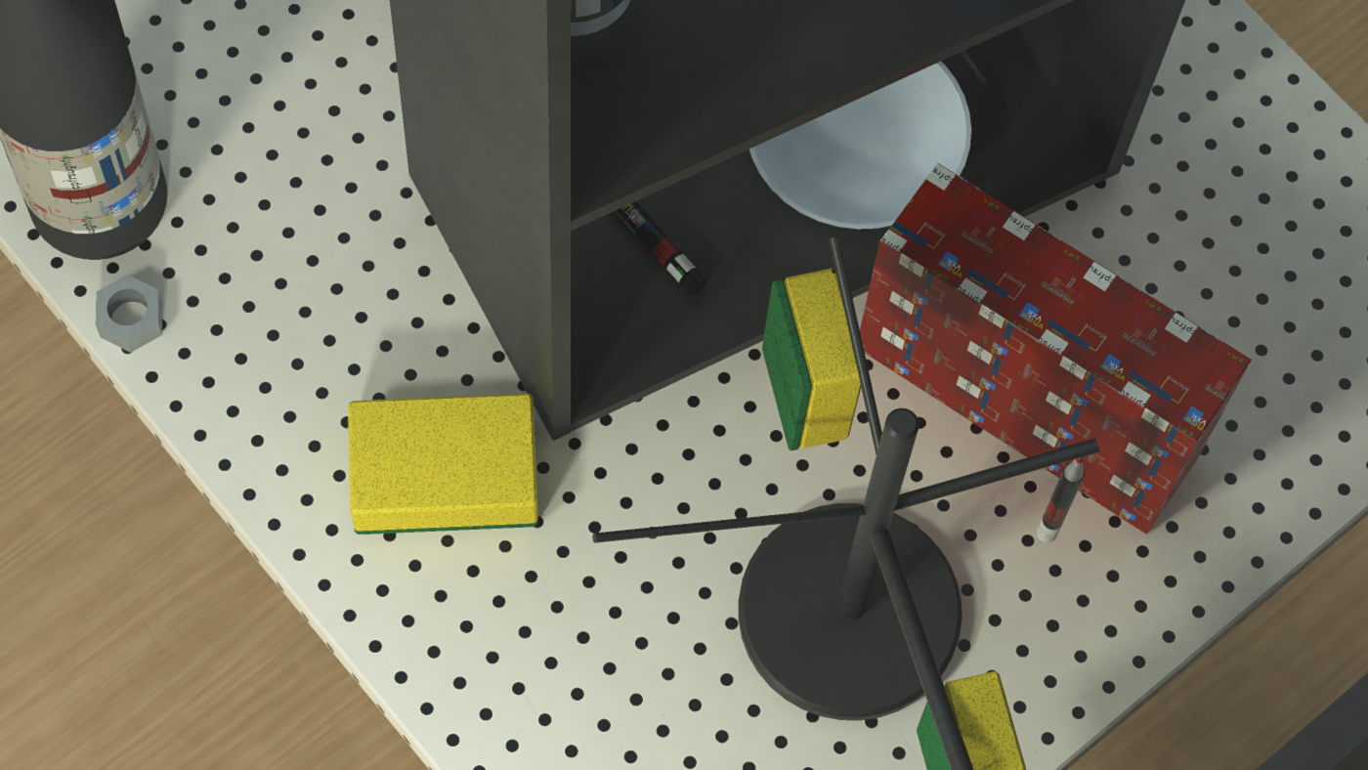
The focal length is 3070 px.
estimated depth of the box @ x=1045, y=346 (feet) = 5.8
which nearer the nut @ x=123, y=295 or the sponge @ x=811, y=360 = sponge
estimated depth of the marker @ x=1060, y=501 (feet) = 5.7
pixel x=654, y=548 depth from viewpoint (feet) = 6.2
